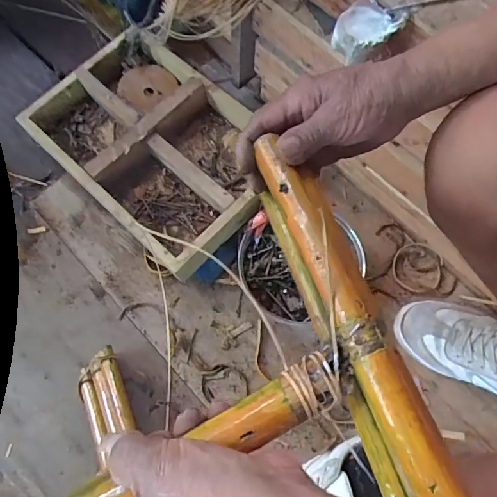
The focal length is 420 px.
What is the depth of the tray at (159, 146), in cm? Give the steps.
Opposite edges: (79, 66), (240, 227)
Real span ≈ 35.4 cm
Span in pixels = √((240 − 79)² + (227 − 66)²) = 228 px
Distance from the camera = focal length × real span ÷ span in pixels = 420 × 35.4 ÷ 228 = 65.2 cm
